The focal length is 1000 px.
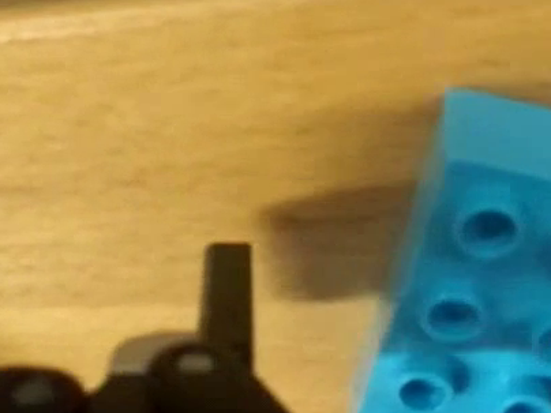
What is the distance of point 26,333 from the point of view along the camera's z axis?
19.9 centimetres

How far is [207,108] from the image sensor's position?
163 mm

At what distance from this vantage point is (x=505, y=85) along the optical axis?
0.509 ft

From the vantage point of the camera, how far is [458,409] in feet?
0.538

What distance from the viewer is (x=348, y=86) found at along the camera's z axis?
158mm

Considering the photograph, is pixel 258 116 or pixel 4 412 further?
pixel 258 116

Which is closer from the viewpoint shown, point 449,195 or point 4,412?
point 4,412

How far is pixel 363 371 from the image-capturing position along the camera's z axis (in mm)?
177

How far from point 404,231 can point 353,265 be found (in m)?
0.012

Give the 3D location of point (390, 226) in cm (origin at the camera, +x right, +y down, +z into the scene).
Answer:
(2.0, 0.4, 17.3)

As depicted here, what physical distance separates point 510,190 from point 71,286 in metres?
0.089

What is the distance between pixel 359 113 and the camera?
16.1 cm

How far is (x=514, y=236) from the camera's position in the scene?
0.141 m

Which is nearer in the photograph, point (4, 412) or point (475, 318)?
point (4, 412)

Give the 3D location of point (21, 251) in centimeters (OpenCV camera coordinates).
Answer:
(-4.8, 0.9, 18.6)

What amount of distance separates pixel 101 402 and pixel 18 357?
8.9 centimetres
